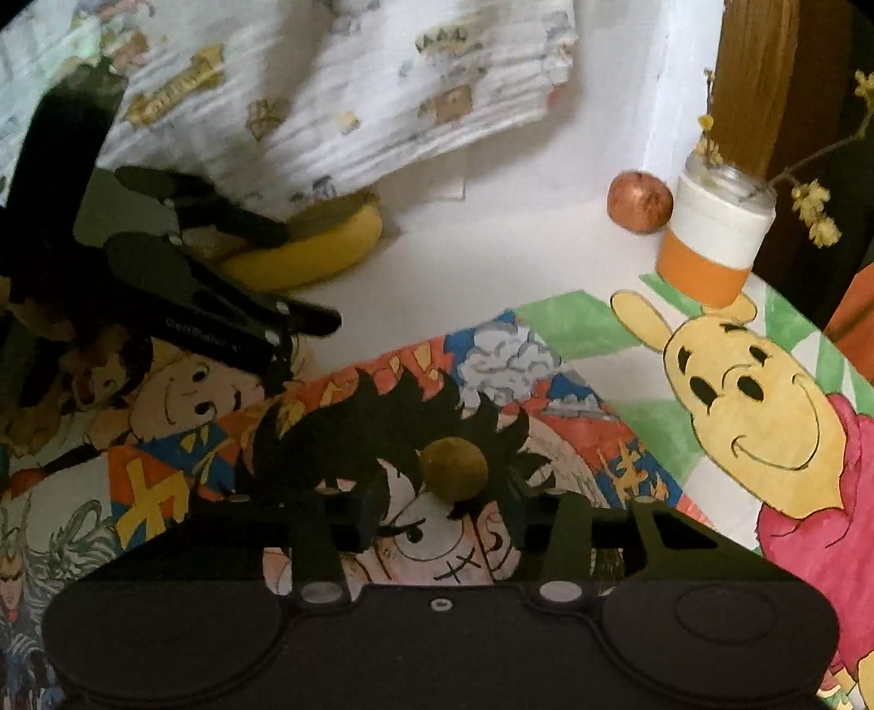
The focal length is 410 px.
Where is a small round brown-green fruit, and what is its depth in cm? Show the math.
Position in the image: (453, 467)
Edges: (423, 478), (486, 460)
Apparent size = sqrt((486 - 423)**2 + (478 - 460)**2) = 66 px
Actual size ~ 2.7 cm
Distance from the camera = focal length * actual size / apparent size = 410 * 2.7 / 66 = 16.8 cm
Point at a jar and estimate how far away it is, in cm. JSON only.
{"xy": [724, 215], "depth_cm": 21.8}
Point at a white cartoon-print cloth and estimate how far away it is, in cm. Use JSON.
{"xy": [293, 104], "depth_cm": 20.4}
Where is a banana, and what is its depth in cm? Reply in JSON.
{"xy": [332, 235], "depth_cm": 27.0}
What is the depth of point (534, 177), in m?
0.338
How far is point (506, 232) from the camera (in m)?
0.330
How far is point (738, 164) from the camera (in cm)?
25.0
